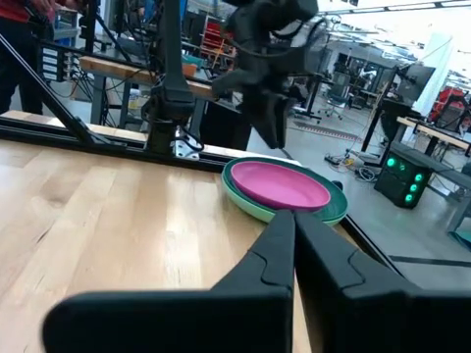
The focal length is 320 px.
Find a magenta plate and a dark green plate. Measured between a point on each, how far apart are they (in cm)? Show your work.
Magenta plate: at (273, 184), depth: about 66.3 cm
Dark green plate: at (332, 212), depth: about 59.2 cm
Offset across the image: about 11.7 cm
Depth offset = 66.3 - 59.2 = 7.1 cm
Total distance = sqrt(offset across the image^2 + depth offset^2) = sqrt(11.7^2 + 7.1^2) = 13.7 cm
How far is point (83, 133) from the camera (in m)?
0.628
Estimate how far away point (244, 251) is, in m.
0.467
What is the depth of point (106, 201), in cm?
49.0
